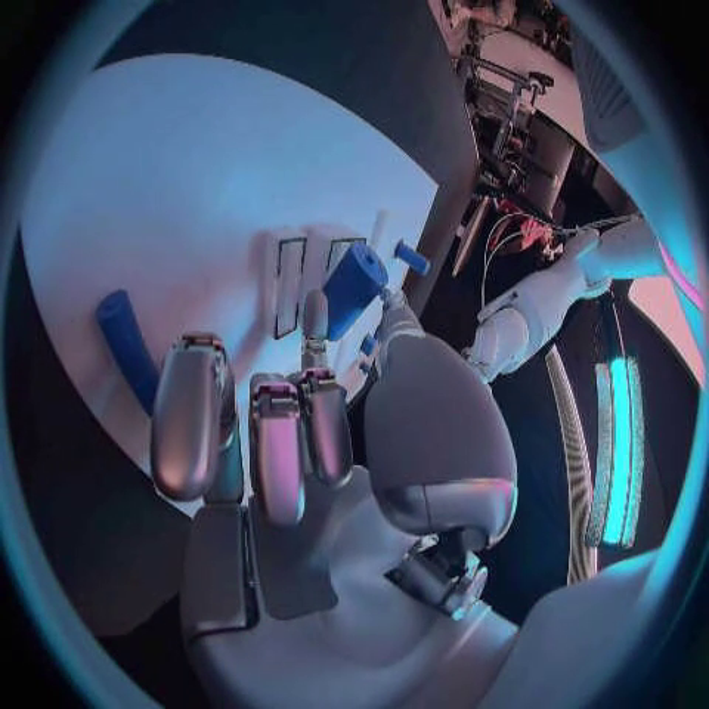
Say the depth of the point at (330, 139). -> 0.092 meters
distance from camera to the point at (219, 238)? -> 0.076 meters
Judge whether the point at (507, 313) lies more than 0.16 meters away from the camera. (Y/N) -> Y
